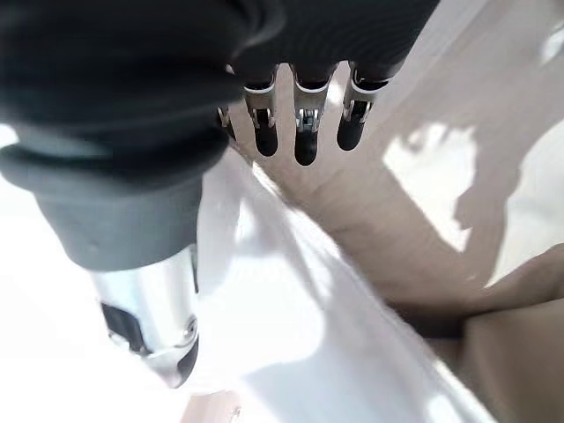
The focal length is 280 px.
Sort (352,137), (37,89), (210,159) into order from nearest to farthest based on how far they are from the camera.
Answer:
(37,89)
(210,159)
(352,137)

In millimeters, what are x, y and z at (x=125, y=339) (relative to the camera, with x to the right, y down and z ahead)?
(-47, 38, 92)

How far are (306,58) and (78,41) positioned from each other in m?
0.055

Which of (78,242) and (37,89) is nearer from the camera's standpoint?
(37,89)

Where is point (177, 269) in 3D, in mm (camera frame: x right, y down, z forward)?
(-27, 13, 82)

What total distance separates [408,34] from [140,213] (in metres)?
0.081

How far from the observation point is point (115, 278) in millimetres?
76

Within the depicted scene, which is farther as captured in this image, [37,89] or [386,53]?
[386,53]

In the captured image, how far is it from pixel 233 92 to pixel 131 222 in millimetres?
38

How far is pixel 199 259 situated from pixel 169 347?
0.311ft

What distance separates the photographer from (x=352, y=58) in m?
0.077

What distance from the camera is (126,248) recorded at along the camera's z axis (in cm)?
7.0

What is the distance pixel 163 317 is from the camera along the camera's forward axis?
0.089 m

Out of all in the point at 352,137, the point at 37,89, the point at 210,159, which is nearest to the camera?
the point at 37,89

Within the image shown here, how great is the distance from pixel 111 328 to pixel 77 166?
0.058m

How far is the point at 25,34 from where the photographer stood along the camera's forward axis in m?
0.039

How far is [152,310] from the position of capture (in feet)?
0.280

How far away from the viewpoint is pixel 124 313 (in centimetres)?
8.5

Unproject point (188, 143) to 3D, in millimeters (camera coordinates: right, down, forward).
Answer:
(-18, -18, 62)

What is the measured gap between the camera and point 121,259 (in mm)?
73

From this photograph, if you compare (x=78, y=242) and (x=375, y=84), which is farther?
(x=375, y=84)

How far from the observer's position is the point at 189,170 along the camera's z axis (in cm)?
6.4
